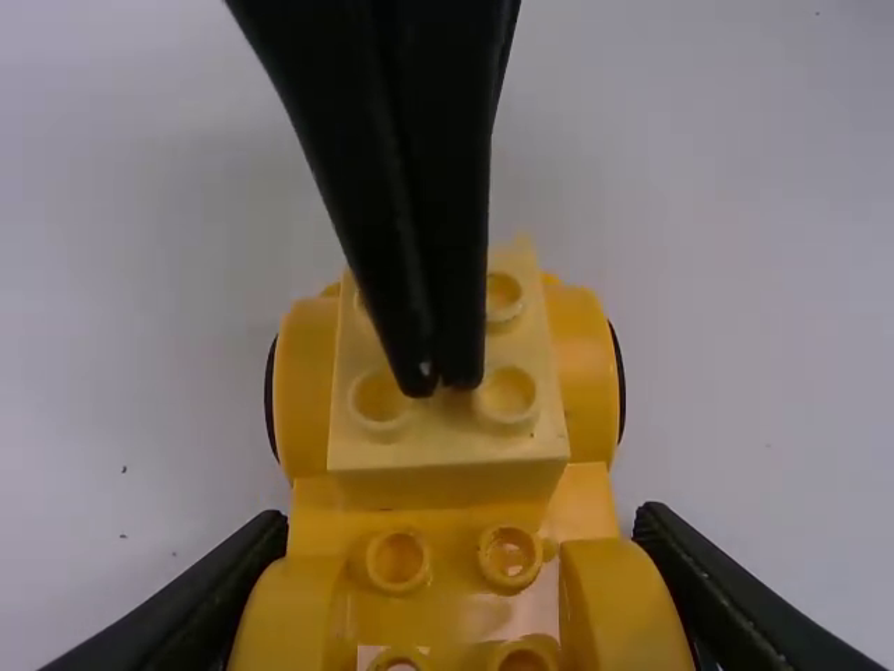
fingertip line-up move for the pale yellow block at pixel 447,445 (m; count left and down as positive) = [+0.002, -0.028]
